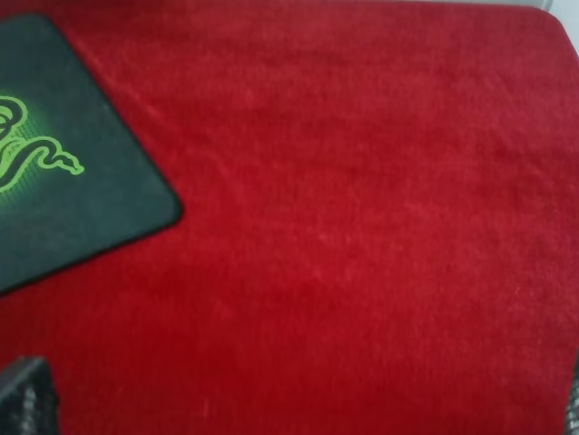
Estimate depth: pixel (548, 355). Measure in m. 0.415 m.
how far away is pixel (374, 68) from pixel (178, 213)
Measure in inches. About 9.1 in.
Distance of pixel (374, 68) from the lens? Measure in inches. It's about 23.1 in away.
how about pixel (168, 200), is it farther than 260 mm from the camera Yes
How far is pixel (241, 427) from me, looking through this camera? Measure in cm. Somewhere near 37.1 cm.
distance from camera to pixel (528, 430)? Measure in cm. Close to 38.3 cm.
